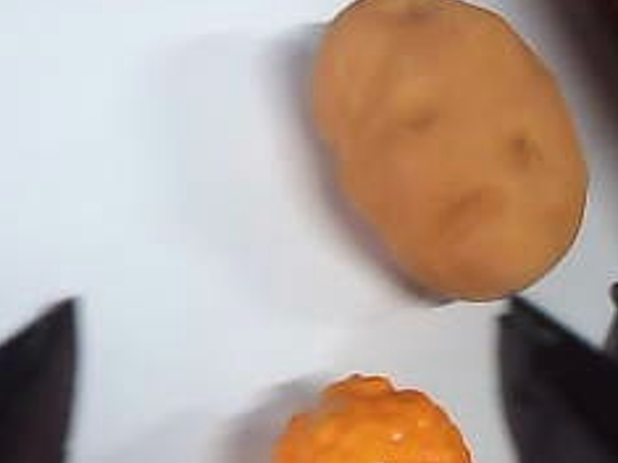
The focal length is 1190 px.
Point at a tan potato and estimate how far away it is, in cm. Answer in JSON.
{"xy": [443, 117], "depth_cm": 30.3}
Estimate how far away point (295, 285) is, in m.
0.327
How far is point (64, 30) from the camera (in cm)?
34.0
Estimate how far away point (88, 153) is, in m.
0.323
